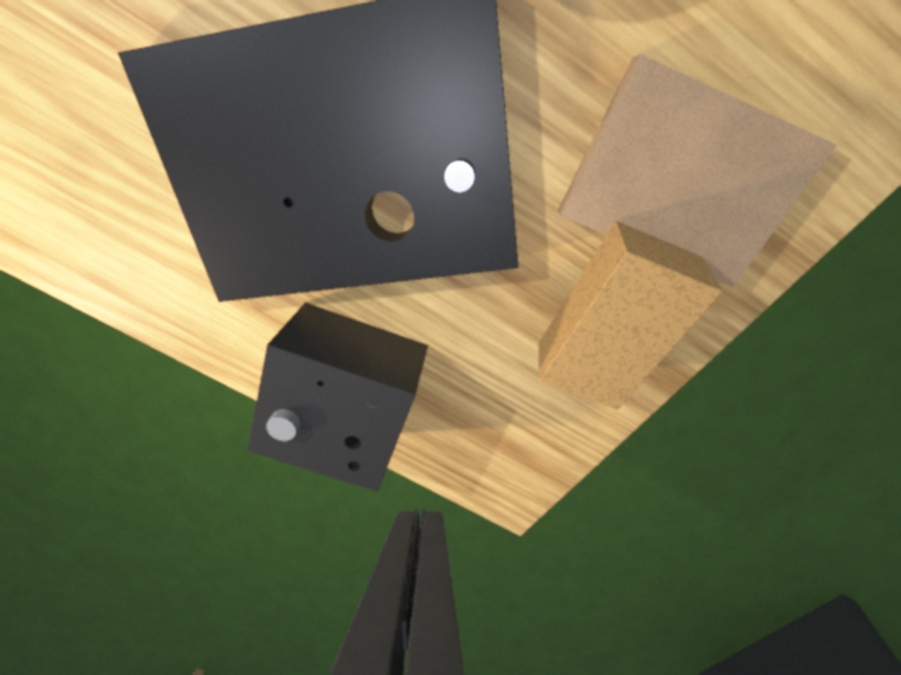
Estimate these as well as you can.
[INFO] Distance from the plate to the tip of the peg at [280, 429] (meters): 0.008 m
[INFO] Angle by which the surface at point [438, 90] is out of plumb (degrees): 90°
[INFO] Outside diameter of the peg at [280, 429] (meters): 0.017 m
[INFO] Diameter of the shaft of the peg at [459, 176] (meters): 0.014 m
